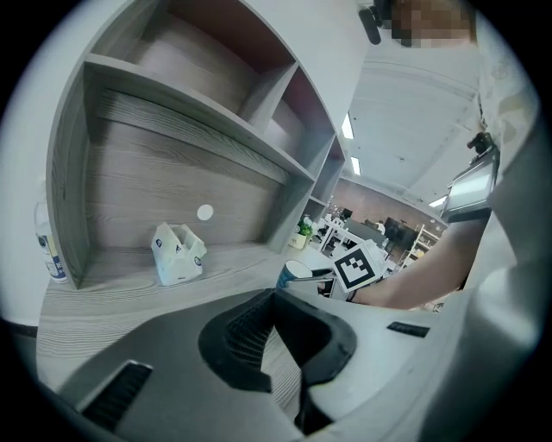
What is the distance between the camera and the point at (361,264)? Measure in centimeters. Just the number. 18
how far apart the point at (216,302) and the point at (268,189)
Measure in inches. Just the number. 19
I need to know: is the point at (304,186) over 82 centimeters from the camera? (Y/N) N
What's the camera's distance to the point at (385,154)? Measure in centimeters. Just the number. 246
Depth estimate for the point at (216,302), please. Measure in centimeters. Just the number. 7
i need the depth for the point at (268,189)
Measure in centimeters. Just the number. 51
